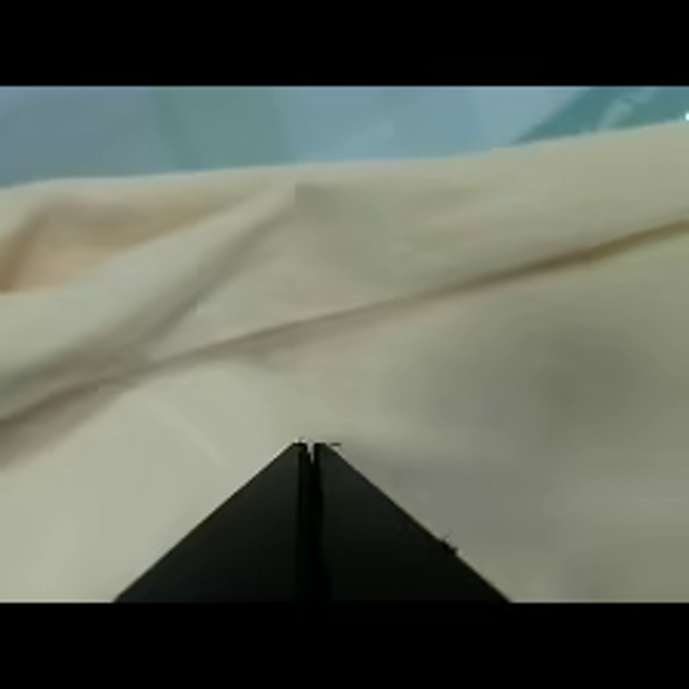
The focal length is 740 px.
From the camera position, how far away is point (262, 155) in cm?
22.8

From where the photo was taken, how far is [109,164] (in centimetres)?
20.1

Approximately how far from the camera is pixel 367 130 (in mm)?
247

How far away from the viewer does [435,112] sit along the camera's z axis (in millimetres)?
255

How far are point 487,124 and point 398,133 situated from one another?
0.03m

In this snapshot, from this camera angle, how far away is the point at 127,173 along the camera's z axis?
205 millimetres

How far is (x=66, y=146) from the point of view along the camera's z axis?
0.20 metres

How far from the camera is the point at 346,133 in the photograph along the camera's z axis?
9.59 inches

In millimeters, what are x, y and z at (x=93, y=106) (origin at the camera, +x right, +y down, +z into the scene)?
(-61, -67, 198)

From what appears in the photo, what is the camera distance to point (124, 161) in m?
0.20

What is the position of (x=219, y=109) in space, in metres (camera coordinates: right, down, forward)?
(-0.030, -0.073, 0.219)

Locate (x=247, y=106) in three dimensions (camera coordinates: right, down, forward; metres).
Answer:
(-0.022, -0.076, 0.224)

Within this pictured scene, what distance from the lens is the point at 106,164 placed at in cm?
20.1
